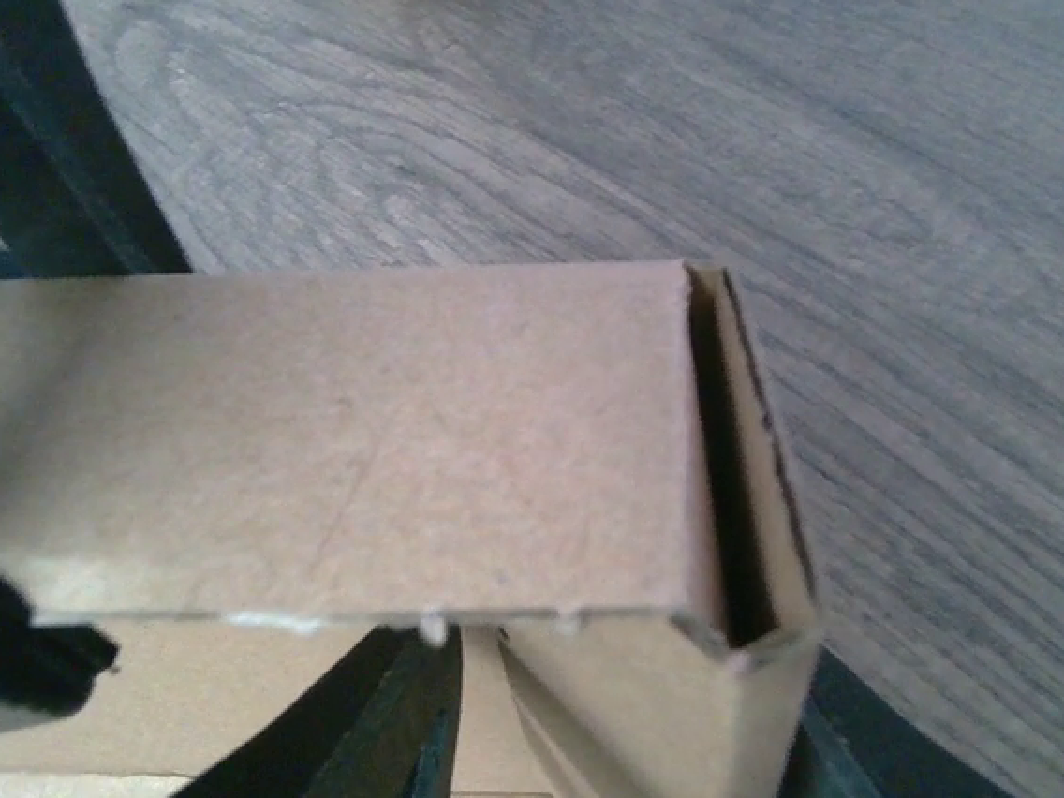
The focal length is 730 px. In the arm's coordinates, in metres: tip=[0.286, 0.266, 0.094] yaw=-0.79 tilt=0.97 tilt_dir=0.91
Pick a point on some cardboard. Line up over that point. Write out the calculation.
Cardboard: pixel (238, 472)
Spot straight below the gripper: (587, 634)
Offset right in the picture ≈ -0.012 m
Offset up in the picture ≈ 0.001 m
Picture right, in the arm's axes = (cos(yaw), sin(yaw)) = (cos(-0.79), sin(-0.79)) = (0.704, -0.710)
Picture up, in the arm's axes = (-sin(yaw), cos(yaw)) = (0.710, 0.704)
Move = offset right × picture right + offset up × picture up = -0.012 × (0.704, -0.710) + 0.001 × (0.710, 0.704) = (-0.008, 0.009) m
Goal = tip + move = (0.286, 0.266) + (-0.008, 0.009) = (0.278, 0.275) m
Distance to move = √((-0.008)² + 0.009²) = 0.012 m
Lined up before the move (within 0.02 m)? 0.012 < 0.02, so yes
